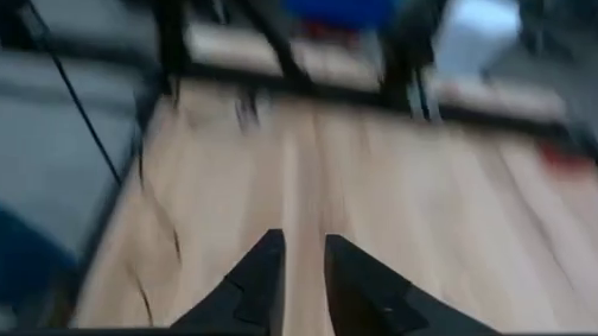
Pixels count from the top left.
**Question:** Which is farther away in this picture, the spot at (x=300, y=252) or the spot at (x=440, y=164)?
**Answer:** The spot at (x=440, y=164)

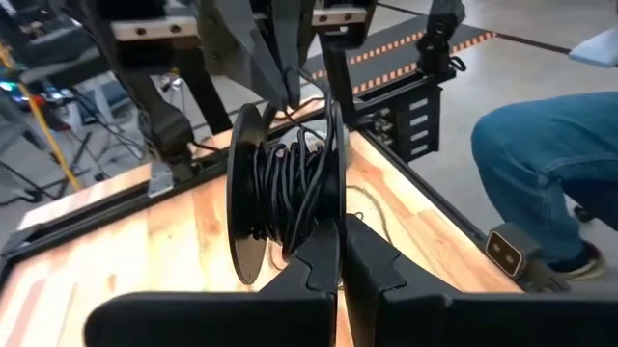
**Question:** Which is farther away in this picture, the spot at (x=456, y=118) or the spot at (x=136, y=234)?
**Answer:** The spot at (x=456, y=118)

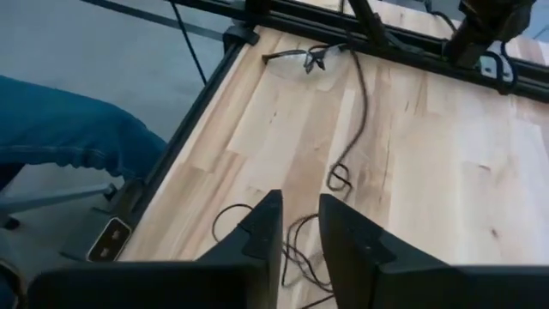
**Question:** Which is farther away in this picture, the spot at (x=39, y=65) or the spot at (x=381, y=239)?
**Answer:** The spot at (x=39, y=65)

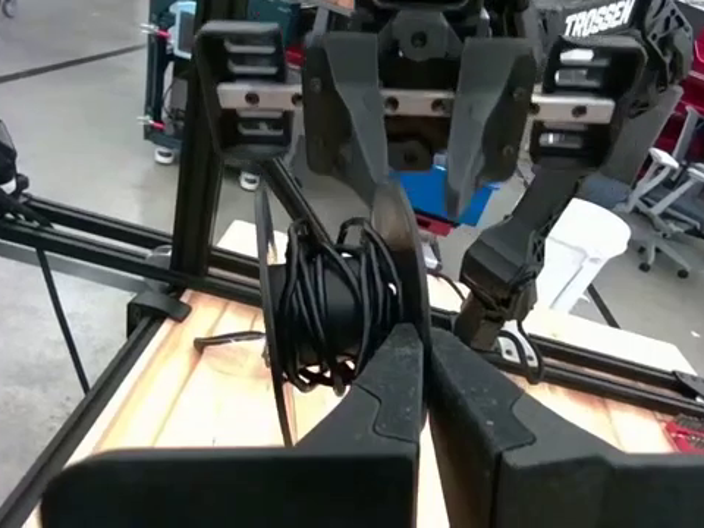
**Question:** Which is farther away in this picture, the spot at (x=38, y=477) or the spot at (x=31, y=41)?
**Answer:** The spot at (x=31, y=41)

